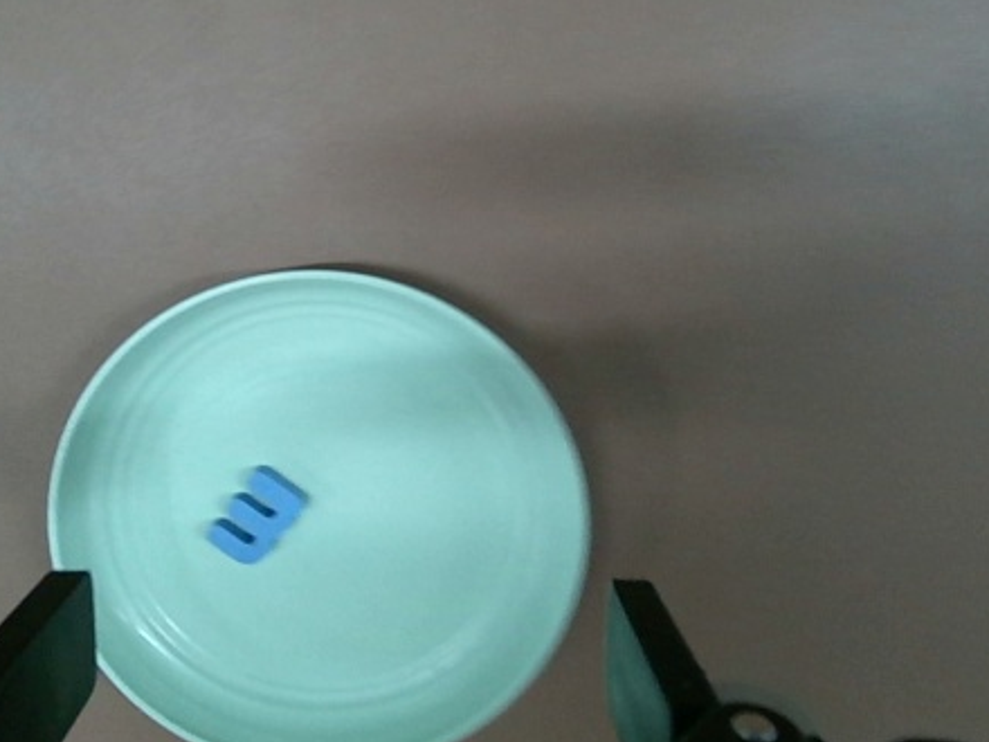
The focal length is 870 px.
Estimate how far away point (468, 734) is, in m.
0.335
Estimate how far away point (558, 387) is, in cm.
34.1
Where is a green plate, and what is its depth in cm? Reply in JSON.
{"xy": [533, 419], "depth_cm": 32.2}
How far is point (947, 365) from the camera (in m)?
0.339
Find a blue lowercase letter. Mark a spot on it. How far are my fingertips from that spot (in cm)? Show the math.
Where the fingertips would meet: at (352, 622), depth ~ 16.4 cm
Blue lowercase letter: at (259, 518), depth ~ 33.9 cm
Ahead = object depth - fingertip depth = 33.9 - 16.4 = 17.5 cm
Right of the fingertips ~ -4.7 cm
Down from the fingertips ~ 2.5 cm
Distance = sqrt(ahead**2 + right**2 + down**2) = sqrt(17.5**2 + (-4.7)**2 + 2.5**2) = 18.3 cm
